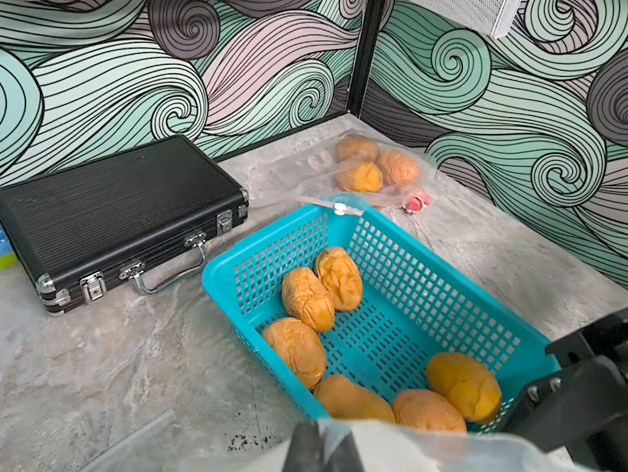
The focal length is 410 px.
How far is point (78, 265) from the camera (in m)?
0.494
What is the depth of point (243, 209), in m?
0.646
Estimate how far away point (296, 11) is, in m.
0.792
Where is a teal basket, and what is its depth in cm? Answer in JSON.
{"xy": [424, 312], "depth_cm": 55.4}
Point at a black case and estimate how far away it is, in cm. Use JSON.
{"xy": [97, 222], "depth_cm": 54.7}
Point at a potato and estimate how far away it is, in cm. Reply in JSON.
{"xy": [460, 378], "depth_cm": 46.2}
